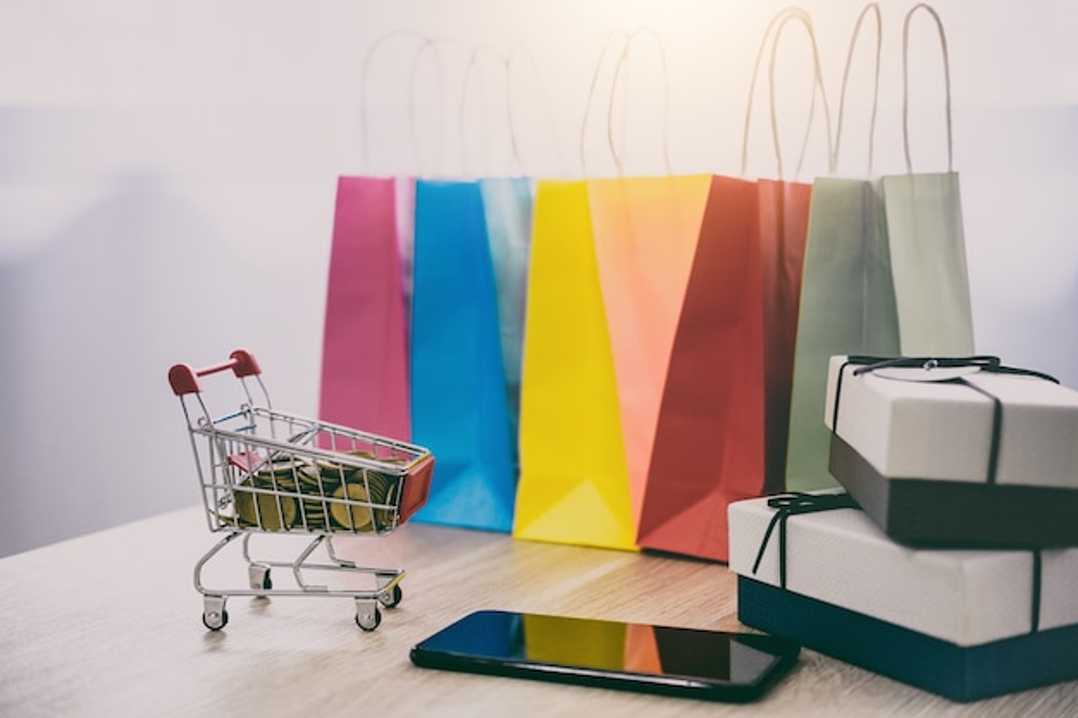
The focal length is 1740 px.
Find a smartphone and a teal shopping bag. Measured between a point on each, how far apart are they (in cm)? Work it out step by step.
Smartphone: at (612, 653), depth ≈ 62.0 cm
Teal shopping bag: at (458, 362), depth ≈ 82.5 cm
Offset across the image ≈ 12.1 cm
Depth offset = 82.5 - 62.0 = 20.5 cm
Straight-line distance = √(offset across the image² + depth offset²) = √(12.1² + 20.5²) = 23.8 cm
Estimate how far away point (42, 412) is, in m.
0.946
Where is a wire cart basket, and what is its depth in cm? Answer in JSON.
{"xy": [297, 491], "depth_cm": 66.6}
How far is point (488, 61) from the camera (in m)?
0.895
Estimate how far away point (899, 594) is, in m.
0.597
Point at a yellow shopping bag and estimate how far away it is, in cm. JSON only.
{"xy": [569, 388], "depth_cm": 80.1}
